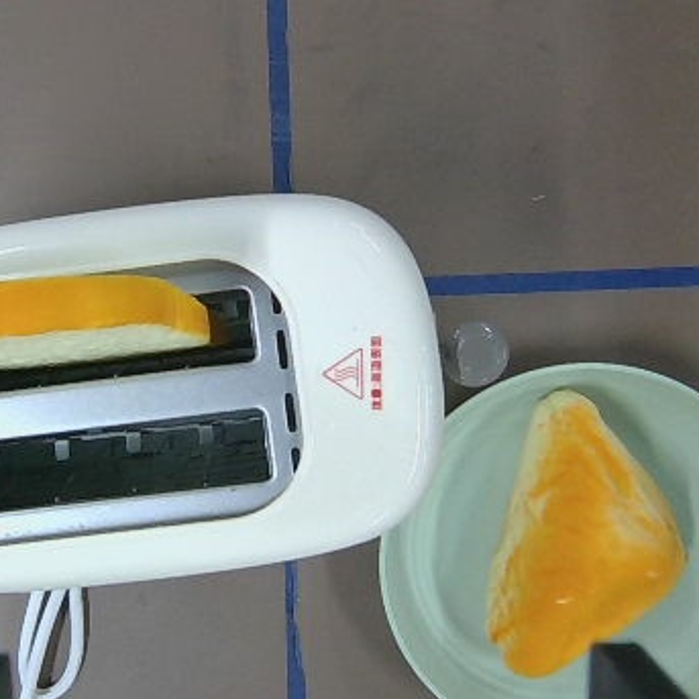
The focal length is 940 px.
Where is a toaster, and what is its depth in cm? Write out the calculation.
Position in the image: (276, 443)
Endpoints: (103, 212), (148, 576)
Apparent size = √((148 - 103)² + (576 - 212)²) = 367 px
Physical size ≈ 13.0 cm
Depth = focal length × physical size / apparent size = 940 × 13.0 / 367 = 33.3 cm
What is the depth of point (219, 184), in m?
0.481
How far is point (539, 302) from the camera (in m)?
0.481
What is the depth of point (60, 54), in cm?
47.7
